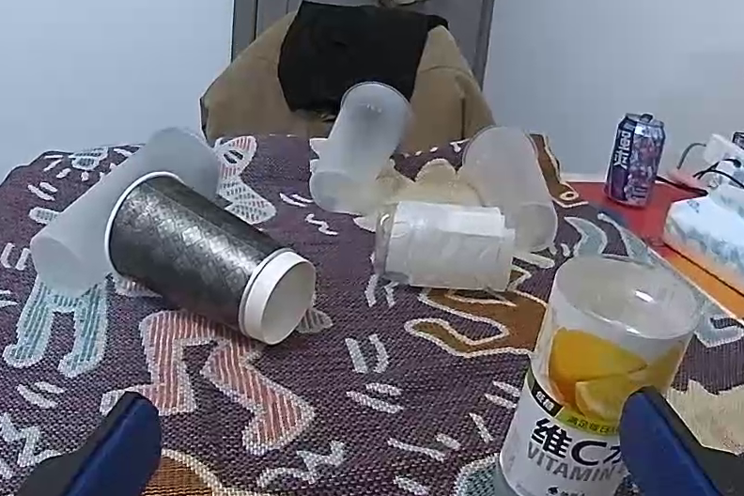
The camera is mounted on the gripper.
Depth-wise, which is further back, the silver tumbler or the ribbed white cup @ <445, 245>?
ribbed white cup
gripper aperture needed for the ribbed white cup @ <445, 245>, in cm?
6.5
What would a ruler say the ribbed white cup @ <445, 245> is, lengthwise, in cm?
10.5
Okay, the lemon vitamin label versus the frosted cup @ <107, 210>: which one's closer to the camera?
lemon vitamin label
